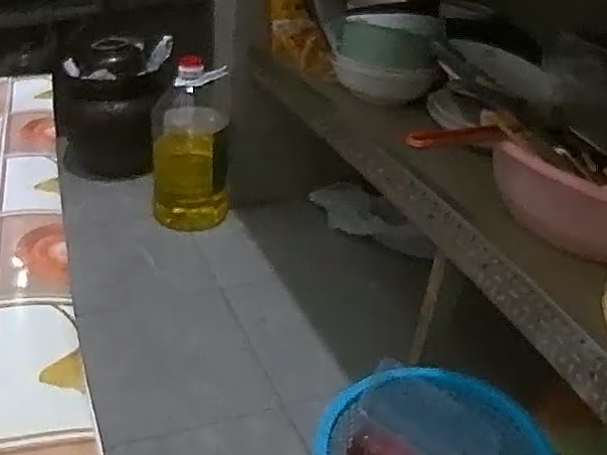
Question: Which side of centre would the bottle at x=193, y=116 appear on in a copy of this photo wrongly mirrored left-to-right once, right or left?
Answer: Right

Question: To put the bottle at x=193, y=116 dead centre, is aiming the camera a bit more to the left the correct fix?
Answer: Yes

